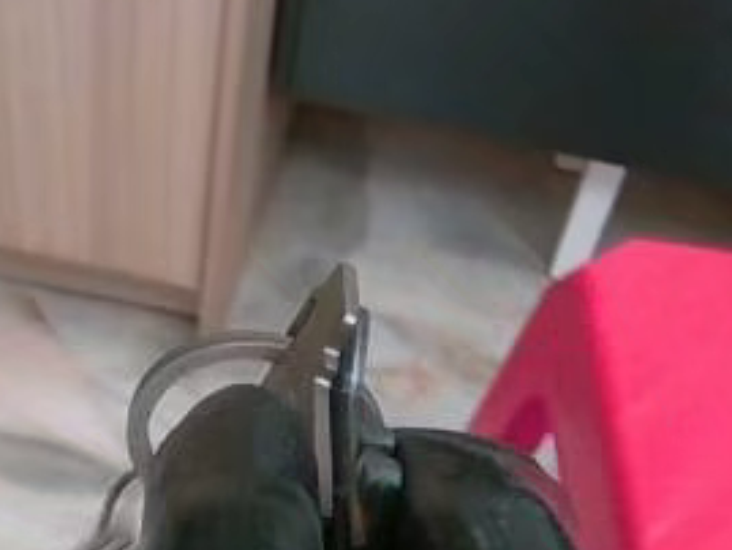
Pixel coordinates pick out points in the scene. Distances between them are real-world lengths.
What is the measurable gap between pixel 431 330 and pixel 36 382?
423 millimetres

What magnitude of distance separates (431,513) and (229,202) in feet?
3.070

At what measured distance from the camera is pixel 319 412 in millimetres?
97

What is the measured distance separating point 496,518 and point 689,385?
47.4cm

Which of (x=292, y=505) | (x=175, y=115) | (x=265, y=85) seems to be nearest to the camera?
(x=292, y=505)

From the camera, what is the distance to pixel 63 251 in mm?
1041

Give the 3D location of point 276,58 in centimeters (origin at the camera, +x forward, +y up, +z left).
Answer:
(107.0, 20.3, 8.8)

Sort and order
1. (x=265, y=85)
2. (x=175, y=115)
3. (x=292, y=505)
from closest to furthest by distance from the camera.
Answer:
(x=292, y=505), (x=175, y=115), (x=265, y=85)

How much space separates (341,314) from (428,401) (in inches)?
40.20

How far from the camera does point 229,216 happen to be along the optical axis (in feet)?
3.340

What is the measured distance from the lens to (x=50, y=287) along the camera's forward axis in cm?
113.6

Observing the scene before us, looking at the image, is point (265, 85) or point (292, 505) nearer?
point (292, 505)

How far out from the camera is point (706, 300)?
580 millimetres

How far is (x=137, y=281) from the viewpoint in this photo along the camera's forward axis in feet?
3.524

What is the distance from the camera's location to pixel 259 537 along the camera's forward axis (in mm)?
70

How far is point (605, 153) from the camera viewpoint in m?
1.090

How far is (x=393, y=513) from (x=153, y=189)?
925 mm

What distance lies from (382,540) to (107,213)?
95.6 cm

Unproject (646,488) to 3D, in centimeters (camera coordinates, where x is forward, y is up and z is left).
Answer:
(47.1, -9.1, -11.7)

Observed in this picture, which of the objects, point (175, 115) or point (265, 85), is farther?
point (265, 85)

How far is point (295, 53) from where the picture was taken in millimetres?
1062

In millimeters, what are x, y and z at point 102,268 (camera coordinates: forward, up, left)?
(1053, 6, 256)
